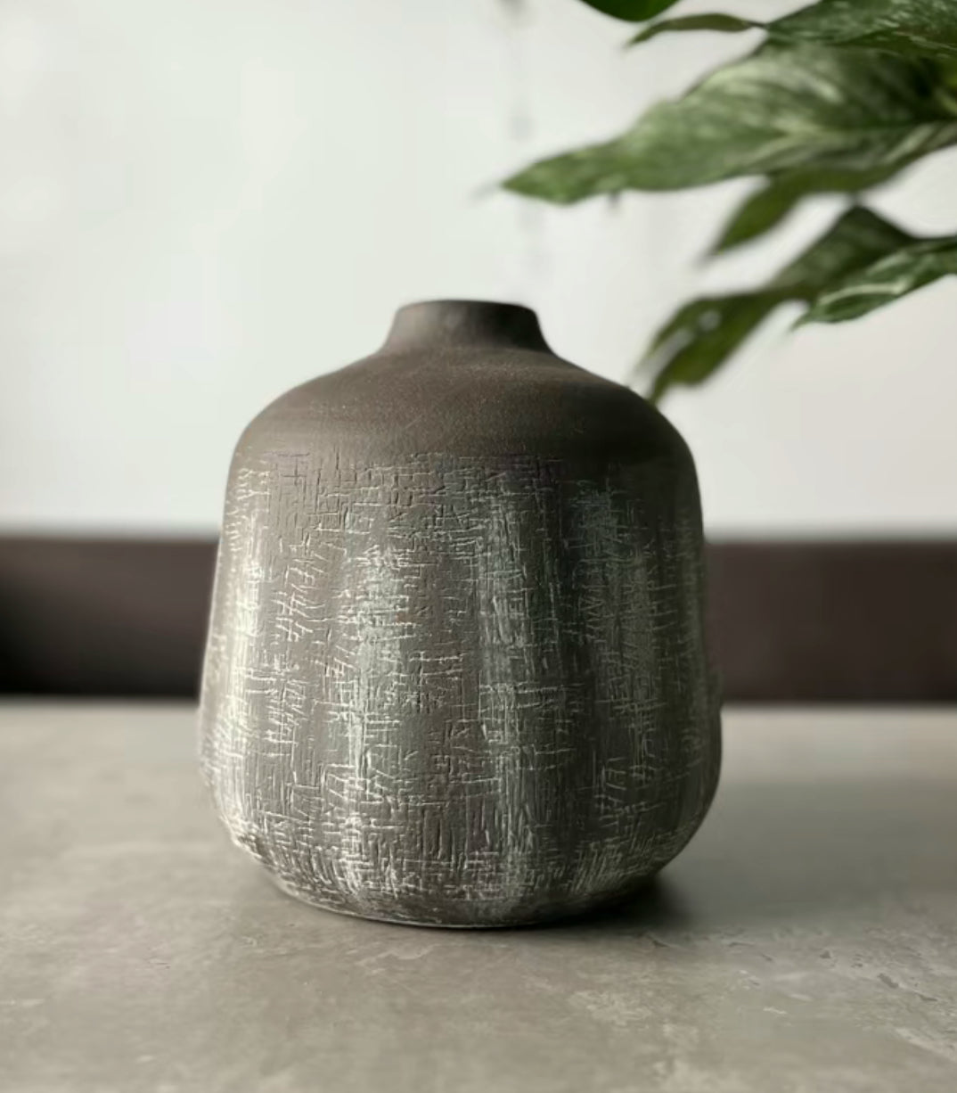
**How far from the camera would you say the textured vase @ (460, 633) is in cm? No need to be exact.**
58

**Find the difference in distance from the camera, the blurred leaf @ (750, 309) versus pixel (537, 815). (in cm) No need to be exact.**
10

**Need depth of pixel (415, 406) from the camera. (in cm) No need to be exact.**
60

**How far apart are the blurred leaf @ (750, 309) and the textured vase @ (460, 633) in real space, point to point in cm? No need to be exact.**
20

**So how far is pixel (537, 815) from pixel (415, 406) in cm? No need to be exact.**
14

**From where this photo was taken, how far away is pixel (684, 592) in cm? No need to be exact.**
62

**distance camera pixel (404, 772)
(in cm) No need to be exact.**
59

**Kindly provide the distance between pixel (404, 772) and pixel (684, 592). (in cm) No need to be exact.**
12

